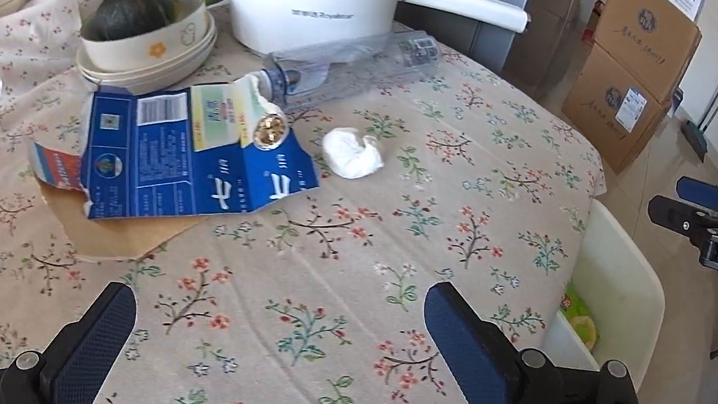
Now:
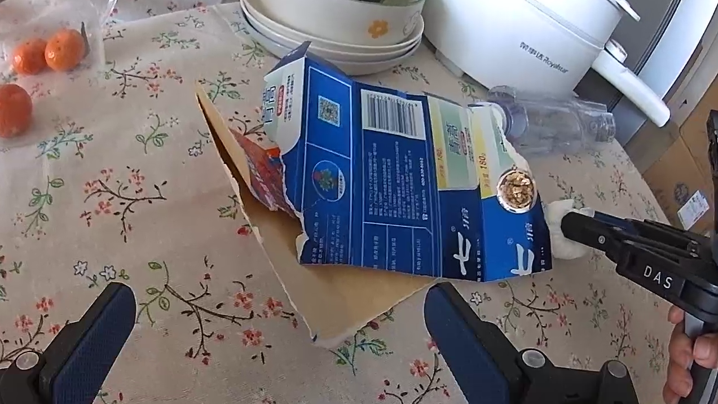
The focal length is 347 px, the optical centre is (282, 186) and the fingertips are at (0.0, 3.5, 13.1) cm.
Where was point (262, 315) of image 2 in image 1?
[81, 261]
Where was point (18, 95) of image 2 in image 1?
out of view
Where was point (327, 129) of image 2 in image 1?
[108, 133]
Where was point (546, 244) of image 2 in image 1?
[306, 167]
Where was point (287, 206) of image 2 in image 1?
[80, 187]
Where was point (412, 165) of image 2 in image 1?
[174, 139]
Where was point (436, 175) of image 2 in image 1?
[194, 141]
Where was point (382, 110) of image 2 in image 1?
[152, 109]
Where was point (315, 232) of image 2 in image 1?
[97, 199]
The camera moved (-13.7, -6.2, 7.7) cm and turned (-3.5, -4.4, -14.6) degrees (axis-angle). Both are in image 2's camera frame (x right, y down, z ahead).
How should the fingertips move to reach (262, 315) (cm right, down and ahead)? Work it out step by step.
Match in image 1: (81, 261)
Lens distortion: too large to triangulate
Depth by eye ≈ 17.0 cm
Right of the camera ≈ -1.0 cm
Down from the camera ≈ 6.7 cm
From the fingertips = (right, down, depth) - fingertips = (-1.0, 6.7, 17.0) - (0.0, 3.5, 13.1) = (-1.0, 3.2, 3.9) cm
Is that point where the fingertips would close? no
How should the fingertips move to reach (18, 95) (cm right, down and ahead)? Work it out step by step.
Match in image 1: out of view, so can't triangulate
Depth by eye ≈ 20.4 cm
Right of the camera ≈ -20.4 cm
Down from the camera ≈ -7.0 cm
From the fingertips = (right, down, depth) - fingertips = (-20.4, -7.0, 20.4) - (0.0, 3.5, 13.1) = (-20.4, -10.5, 7.3) cm
Is that point where the fingertips would close? no
